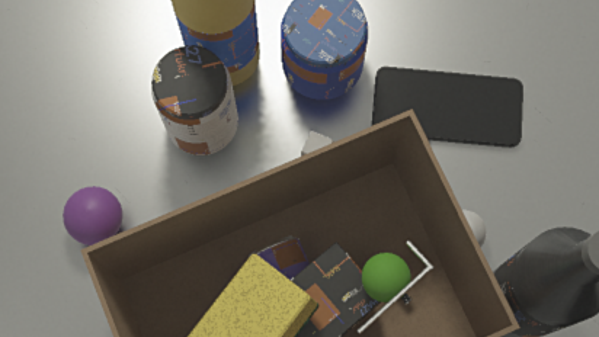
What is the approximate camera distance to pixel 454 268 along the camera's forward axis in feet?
3.165

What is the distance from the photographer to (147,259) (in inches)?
38.37

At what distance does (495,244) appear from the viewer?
1.025m

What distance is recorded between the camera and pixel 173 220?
2.862 feet

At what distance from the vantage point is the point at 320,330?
0.918 metres

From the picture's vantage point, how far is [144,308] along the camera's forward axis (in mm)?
1007

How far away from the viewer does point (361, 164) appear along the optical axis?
0.984 m

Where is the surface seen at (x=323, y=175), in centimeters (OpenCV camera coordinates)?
(2.2, 0.6, 95.6)

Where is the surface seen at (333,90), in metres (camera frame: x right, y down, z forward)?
(0.034, -0.077, 1.030)

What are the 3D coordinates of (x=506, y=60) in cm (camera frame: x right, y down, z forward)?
(21.4, -11.2, 107.1)

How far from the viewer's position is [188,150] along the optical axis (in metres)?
1.028

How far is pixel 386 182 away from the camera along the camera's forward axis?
3.401ft
